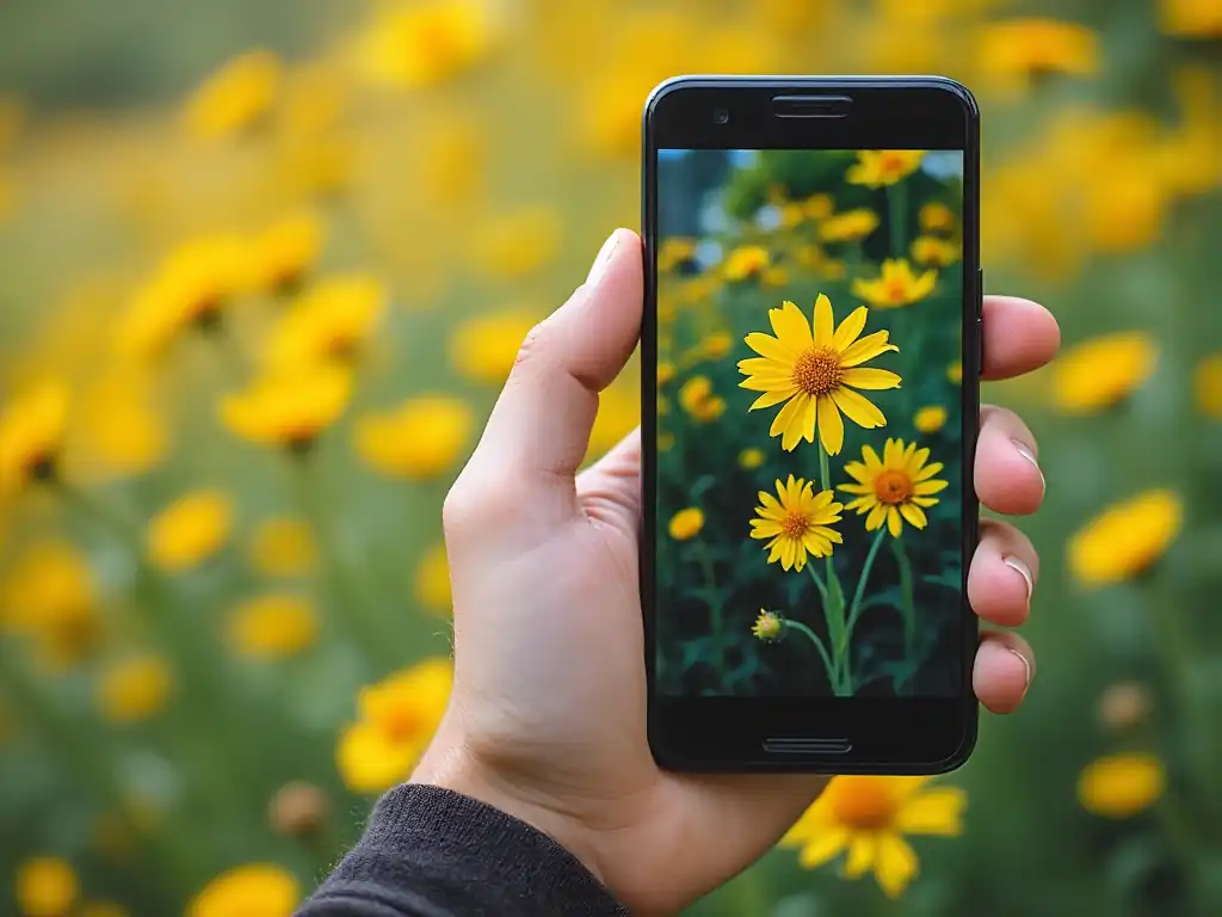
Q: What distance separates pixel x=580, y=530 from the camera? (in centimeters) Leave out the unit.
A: 45.6
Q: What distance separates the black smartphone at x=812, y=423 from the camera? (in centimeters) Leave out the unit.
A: 44.3
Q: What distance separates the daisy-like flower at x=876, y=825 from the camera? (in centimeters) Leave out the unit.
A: 50.0
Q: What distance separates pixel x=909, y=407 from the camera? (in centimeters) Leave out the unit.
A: 44.5
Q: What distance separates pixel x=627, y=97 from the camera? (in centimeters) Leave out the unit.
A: 63.2
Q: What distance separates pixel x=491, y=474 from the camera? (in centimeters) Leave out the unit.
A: 44.6
